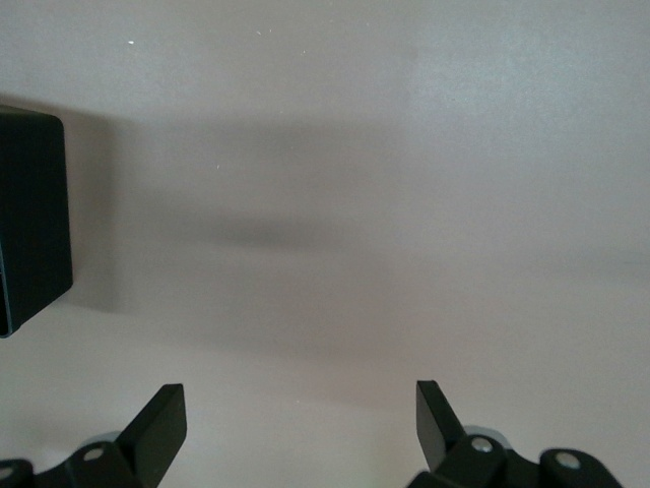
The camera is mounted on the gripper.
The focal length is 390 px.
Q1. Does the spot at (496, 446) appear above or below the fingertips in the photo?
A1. Below

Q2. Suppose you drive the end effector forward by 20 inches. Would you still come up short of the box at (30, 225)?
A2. No

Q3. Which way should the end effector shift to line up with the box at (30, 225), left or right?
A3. Left

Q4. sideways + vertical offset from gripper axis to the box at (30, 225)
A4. Left 12.0 inches, up 2.0 inches

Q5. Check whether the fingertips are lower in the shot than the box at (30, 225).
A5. Yes

